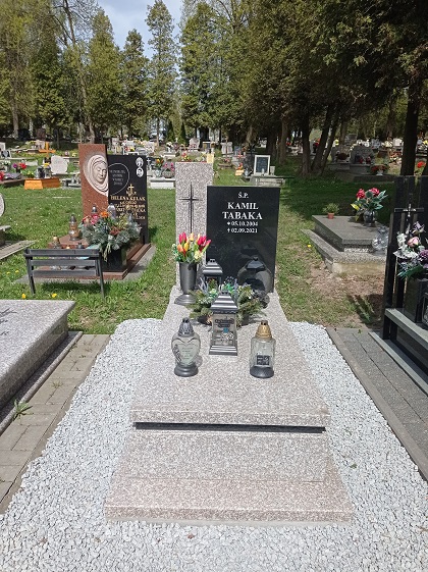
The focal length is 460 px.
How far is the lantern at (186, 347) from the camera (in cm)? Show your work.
Edge pixels: (185, 317), (185, 377)
Real span ≈ 29.5 cm
Apparent span = 377 − 317 = 60 px
Depth = focal length × real span / apparent span = 460 × 29.5 / 60 = 226.2 cm
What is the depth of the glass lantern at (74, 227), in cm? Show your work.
Edge pixels: (74, 215), (74, 240)
Real span ≈ 31.0 cm
Apparent span = 240 − 215 = 25 px
Depth = focal length × real span / apparent span = 460 × 31.0 / 25 = 570.4 cm
